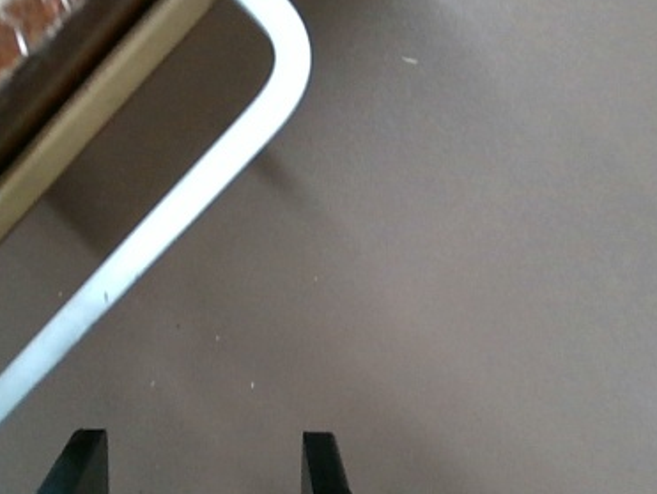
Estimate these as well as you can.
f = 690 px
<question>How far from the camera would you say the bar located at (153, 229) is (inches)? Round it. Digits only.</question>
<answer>6</answer>
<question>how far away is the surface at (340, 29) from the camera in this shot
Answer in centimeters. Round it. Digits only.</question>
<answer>28</answer>
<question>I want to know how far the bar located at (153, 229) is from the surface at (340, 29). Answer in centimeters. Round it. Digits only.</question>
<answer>17</answer>
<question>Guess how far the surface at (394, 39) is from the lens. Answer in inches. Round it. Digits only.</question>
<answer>11</answer>
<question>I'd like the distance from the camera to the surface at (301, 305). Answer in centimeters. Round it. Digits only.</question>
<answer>29</answer>
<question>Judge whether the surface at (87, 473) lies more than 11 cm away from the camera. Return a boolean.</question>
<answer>True</answer>
